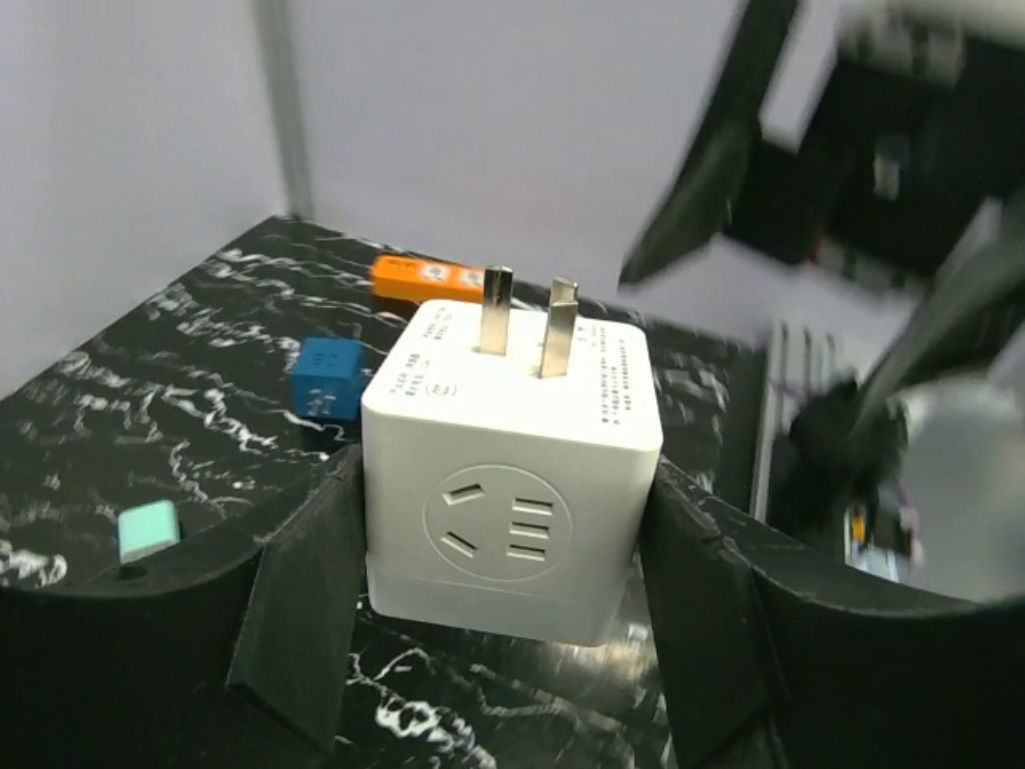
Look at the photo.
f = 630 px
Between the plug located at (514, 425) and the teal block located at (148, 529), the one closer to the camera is the plug.
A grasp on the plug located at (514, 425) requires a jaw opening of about 5.7 cm.
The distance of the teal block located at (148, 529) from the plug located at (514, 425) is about 49.9 cm.
